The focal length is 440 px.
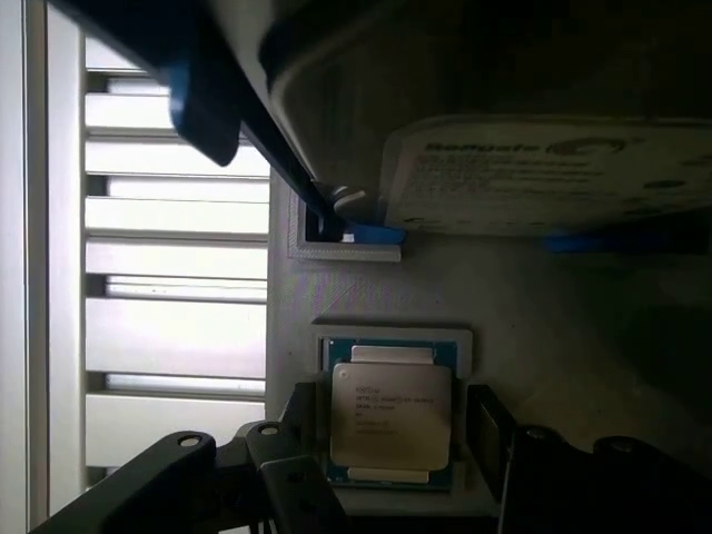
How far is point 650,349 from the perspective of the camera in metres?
0.16

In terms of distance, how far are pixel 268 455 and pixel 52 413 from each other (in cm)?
13.7

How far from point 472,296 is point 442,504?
3.04 inches

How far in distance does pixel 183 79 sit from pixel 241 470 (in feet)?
0.28

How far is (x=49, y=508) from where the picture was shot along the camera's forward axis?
7.09 inches

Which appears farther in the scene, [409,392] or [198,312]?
[198,312]

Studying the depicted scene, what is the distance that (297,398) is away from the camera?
0.435 feet

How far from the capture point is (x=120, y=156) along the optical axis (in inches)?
6.78

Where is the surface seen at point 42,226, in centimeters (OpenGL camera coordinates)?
(-12.7, 1.9, -17.6)

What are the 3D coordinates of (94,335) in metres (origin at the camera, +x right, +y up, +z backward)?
(-0.105, -0.026, -0.175)

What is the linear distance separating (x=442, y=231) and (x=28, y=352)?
17.1 cm

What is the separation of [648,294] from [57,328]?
0.23 m

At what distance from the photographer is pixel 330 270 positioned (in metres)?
0.16

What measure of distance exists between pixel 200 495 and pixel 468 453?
0.337 feet

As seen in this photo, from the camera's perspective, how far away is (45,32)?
0.567 ft

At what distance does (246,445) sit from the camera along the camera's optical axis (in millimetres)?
103

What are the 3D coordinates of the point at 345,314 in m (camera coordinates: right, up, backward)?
(-0.004, -0.016, -0.163)

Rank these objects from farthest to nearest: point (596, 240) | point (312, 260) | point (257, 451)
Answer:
point (312, 260)
point (596, 240)
point (257, 451)

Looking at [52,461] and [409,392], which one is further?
[52,461]

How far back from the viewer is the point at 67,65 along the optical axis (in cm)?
17.0

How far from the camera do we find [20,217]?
173 millimetres

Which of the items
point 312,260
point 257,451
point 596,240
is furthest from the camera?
point 312,260

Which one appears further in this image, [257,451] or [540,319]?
[540,319]
